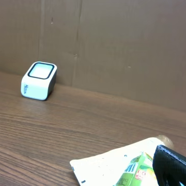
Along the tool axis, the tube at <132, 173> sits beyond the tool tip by 10cm.
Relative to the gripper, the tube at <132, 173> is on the right.
